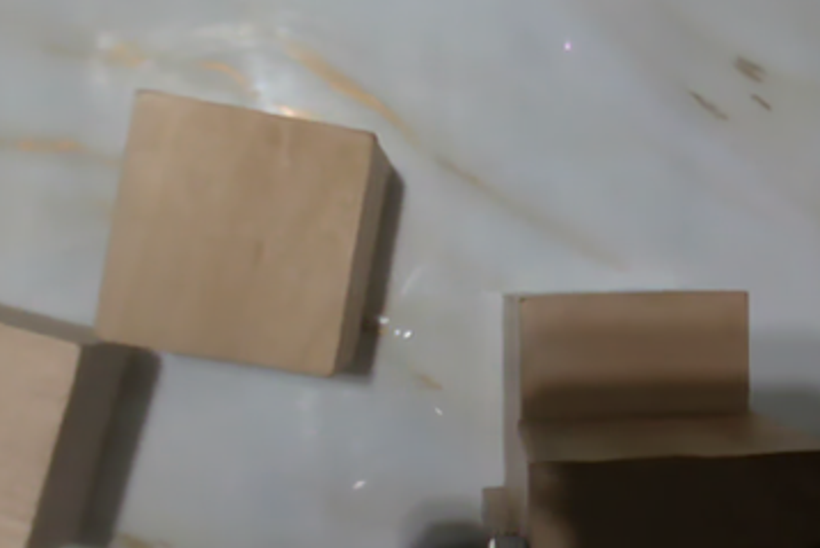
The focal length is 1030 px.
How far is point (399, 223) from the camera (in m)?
0.308
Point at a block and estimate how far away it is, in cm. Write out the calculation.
Pixel: (248, 205)
Endpoints: (222, 358), (266, 115)
Size in the image = sqrt((266 - 222)^2 + (358 - 115)^2) = 247 px
Real size: about 5.9 cm
Depth = focal length * real size / size in the image = 1030 * 5.9 / 247 = 24.6 cm
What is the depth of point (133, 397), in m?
0.302
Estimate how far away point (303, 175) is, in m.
0.247
